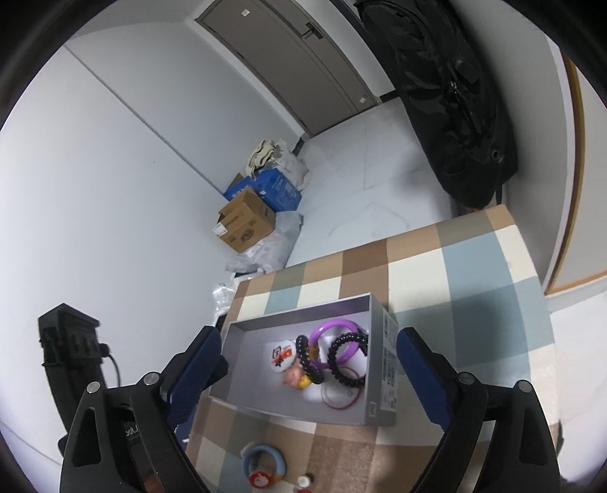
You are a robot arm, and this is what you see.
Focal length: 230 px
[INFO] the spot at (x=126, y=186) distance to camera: 821 millimetres.
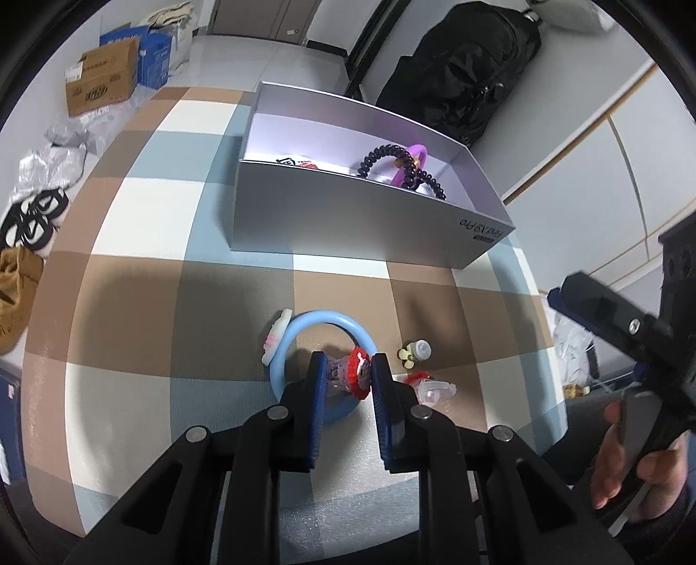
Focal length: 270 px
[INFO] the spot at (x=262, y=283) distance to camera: 138 millimetres.
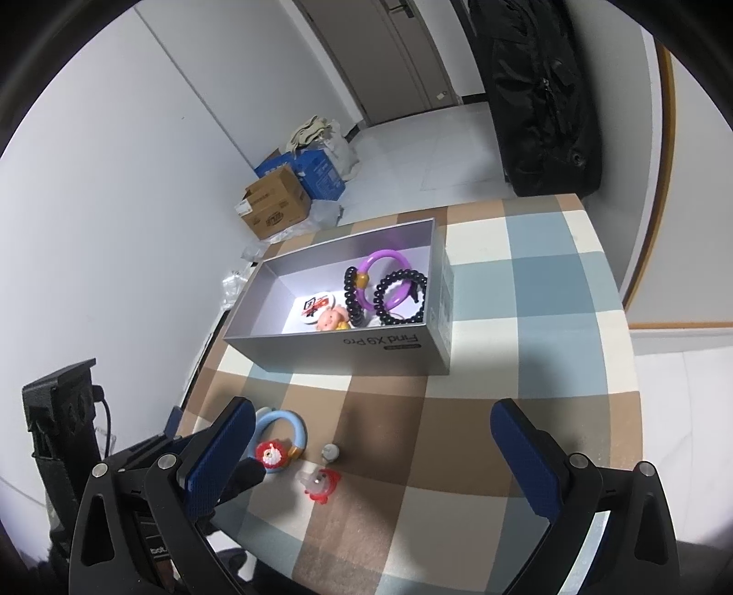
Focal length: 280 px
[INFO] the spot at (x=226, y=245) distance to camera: 1084 millimetres.
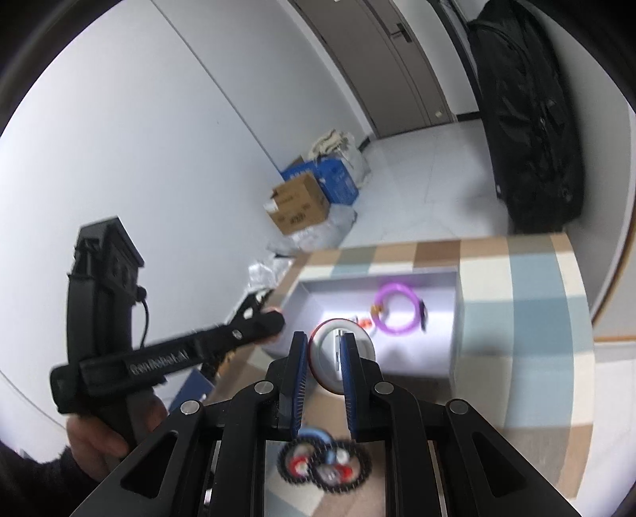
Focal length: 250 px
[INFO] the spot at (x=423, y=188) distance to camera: 1208 millimetres.
